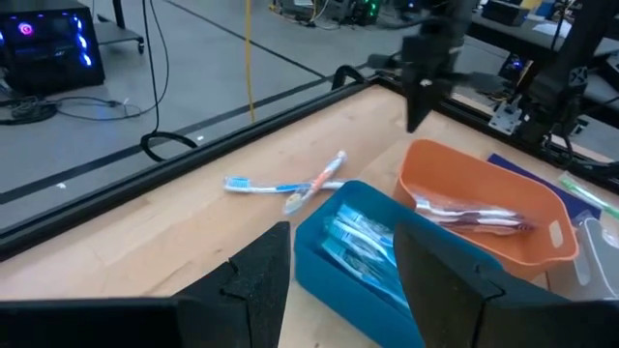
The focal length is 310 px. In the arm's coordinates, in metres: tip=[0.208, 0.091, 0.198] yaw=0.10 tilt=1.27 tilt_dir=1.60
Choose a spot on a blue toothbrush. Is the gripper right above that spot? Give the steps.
Blue toothbrush: pixel (253, 187)
Where the gripper would land: below the picture
Offset right in the picture ≈ -0.049 m
Offset up in the picture ≈ 0.247 m
Picture right, in the arm's axes = (cos(yaw), sin(yaw)) = (cos(0.10), sin(0.10)) = (0.995, 0.100)
Picture up, in the arm's axes = (-sin(yaw), cos(yaw)) = (-0.100, 0.995)
Move = offset right * picture right + offset up * picture up = -0.049 * (0.995, 0.100) + 0.247 * (-0.100, 0.995) = (-0.073, 0.241) m
New position = tip + move = (0.208, 0.091) + (-0.073, 0.241) = (0.135, 0.332) m
Distance to move = sqrt((-0.073)^2 + 0.241^2) = 0.252 m
Lined up (within 0.02 m)? 0.252 >= 0.02, so no
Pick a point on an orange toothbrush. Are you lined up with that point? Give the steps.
Orange toothbrush: pixel (321, 181)
Where the gripper would land: below the picture
Offset right in the picture ≈ 0.042 m
Offset up in the picture ≈ 0.268 m
Picture right, in the arm's axes = (cos(yaw), sin(yaw)) = (cos(0.10), sin(0.10)) = (0.995, 0.100)
Picture up, in the arm's axes = (-sin(yaw), cos(yaw)) = (-0.100, 0.995)
Move = offset right * picture right + offset up * picture up = 0.042 * (0.995, 0.100) + 0.268 * (-0.100, 0.995) = (0.015, 0.271) m
New position = tip + move = (0.208, 0.091) + (0.015, 0.271) = (0.223, 0.362) m
Distance to move = sqrt(0.015^2 + 0.271^2) = 0.271 m
Lined up (within 0.02 m)? 0.271 >= 0.02, so no
